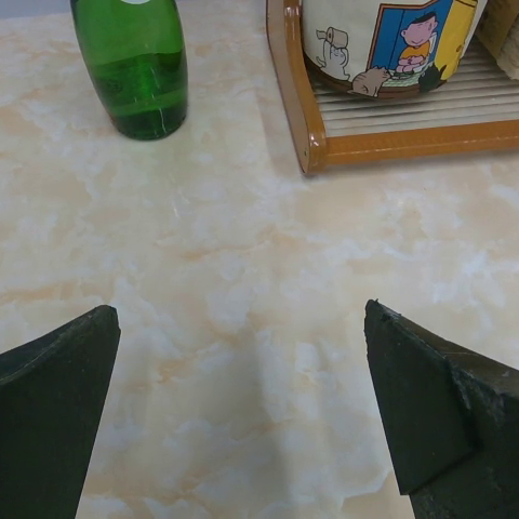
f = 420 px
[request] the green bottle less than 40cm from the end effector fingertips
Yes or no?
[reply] yes
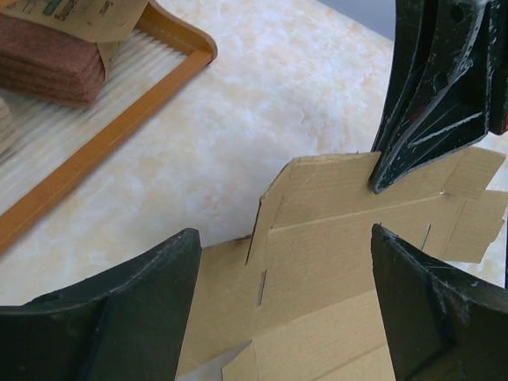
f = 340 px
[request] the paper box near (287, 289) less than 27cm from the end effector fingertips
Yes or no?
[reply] yes
